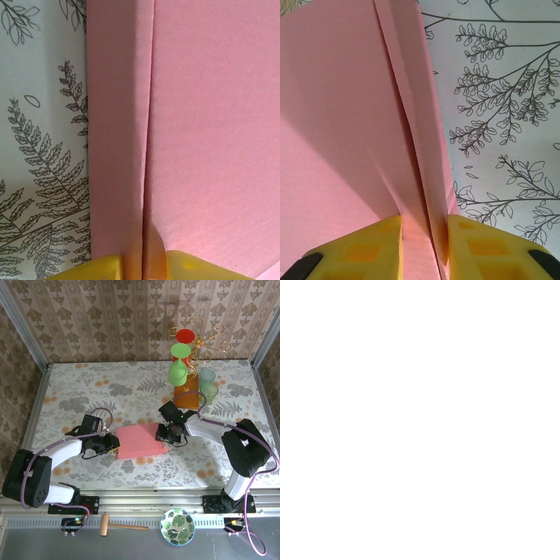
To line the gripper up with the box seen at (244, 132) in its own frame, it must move 0.035 m up.
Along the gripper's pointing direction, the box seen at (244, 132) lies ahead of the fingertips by 0.032 m.
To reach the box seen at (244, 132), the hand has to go right.
